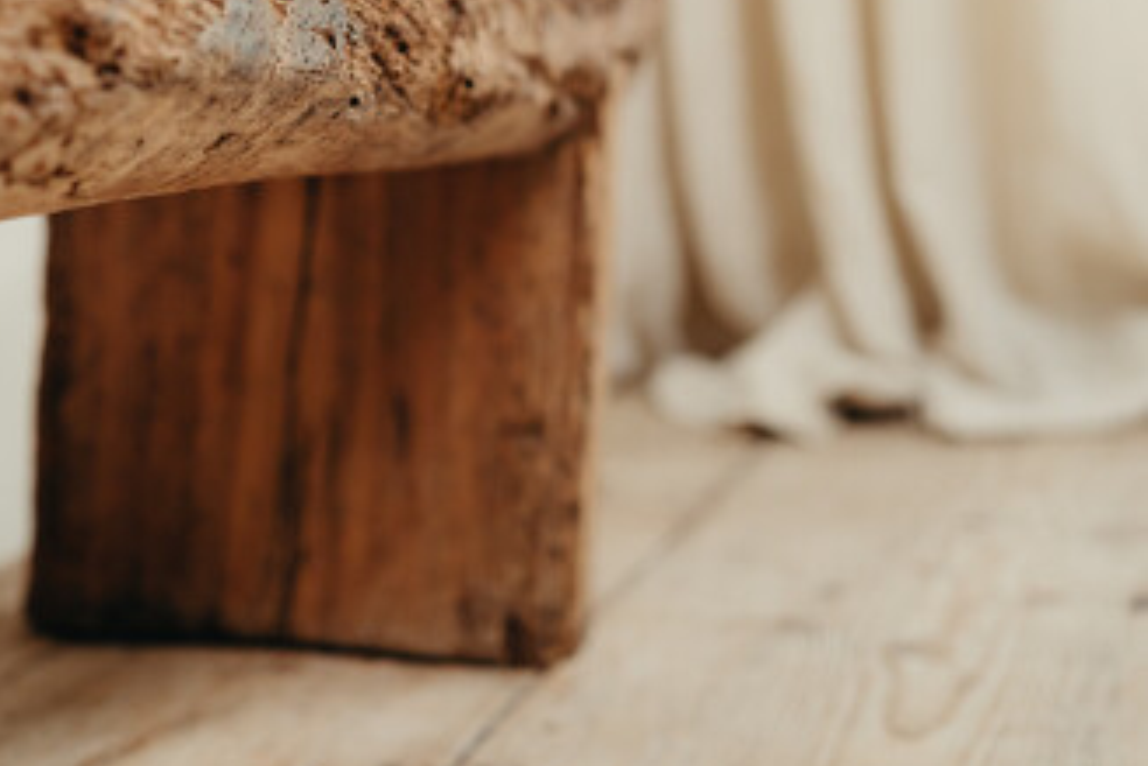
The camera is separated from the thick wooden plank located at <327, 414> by 1.5 metres.
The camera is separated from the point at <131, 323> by 1.5 metres.
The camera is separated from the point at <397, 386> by 1.5 metres.
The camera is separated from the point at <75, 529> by 1.5 metres.
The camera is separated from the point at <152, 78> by 1.0 metres.
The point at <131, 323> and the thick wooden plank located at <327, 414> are 0.1 metres apart.
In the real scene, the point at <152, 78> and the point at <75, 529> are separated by 0.6 metres, point to point.
